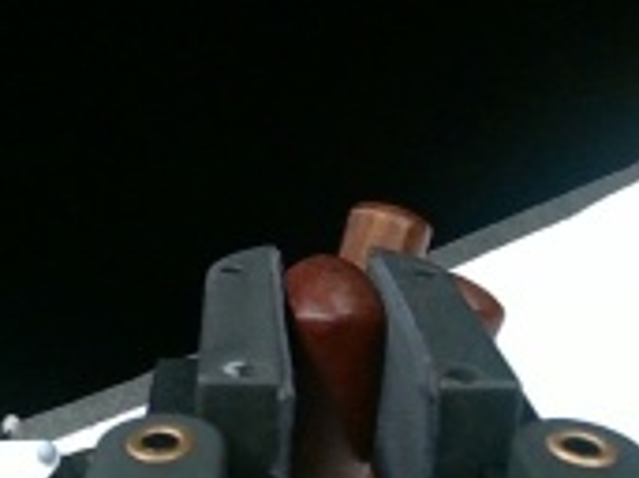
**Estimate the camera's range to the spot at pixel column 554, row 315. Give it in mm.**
406 millimetres

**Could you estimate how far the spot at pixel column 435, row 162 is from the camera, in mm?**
1161 millimetres

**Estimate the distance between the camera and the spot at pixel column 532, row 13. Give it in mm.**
1102 millimetres

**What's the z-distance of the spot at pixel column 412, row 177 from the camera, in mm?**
1158 millimetres

